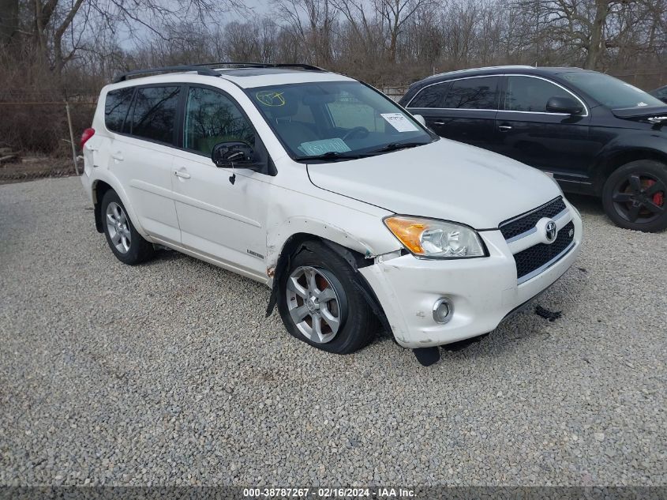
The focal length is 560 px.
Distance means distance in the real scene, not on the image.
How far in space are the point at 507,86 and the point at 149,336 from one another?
5136 millimetres

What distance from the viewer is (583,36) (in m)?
28.1

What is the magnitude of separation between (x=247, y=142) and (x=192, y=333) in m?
1.44

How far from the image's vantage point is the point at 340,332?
11.6ft

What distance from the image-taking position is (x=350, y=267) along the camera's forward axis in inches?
130

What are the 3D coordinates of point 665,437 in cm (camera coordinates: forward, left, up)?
(275, -163, -93)

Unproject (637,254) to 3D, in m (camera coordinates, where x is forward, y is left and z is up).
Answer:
(5.25, -2.86, -0.04)

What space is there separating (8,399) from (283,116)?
252cm

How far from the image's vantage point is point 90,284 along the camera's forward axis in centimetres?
515

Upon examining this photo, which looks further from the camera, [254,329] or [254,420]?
[254,329]

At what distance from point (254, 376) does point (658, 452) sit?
2.22 metres

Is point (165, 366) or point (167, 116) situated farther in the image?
point (167, 116)

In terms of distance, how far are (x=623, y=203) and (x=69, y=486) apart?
19.0 ft

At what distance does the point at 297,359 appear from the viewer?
367 cm

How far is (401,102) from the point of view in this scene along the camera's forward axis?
771 centimetres

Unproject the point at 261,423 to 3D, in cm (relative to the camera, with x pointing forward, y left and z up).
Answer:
(304, 39, -95)

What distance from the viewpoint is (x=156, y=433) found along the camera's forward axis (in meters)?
2.99

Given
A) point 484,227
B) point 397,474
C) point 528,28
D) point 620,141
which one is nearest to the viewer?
point 397,474

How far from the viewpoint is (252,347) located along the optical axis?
3.85m

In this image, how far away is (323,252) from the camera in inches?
134

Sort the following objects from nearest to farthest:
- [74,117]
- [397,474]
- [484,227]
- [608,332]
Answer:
1. [397,474]
2. [484,227]
3. [608,332]
4. [74,117]

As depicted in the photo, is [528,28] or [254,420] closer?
[254,420]

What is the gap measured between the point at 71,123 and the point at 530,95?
1041 centimetres
